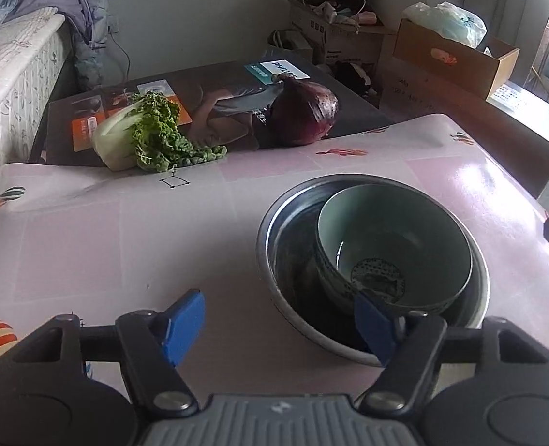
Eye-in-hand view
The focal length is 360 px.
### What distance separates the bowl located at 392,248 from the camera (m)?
About 0.270 m from the camera.

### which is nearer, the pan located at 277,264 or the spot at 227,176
That would be the pan located at 277,264.

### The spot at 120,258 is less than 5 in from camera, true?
no

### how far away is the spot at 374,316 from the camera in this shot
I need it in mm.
Around 118 mm.

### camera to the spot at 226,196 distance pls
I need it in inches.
Somewhere near 13.3 in.

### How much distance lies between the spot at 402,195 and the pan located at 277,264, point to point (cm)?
~11.7 cm

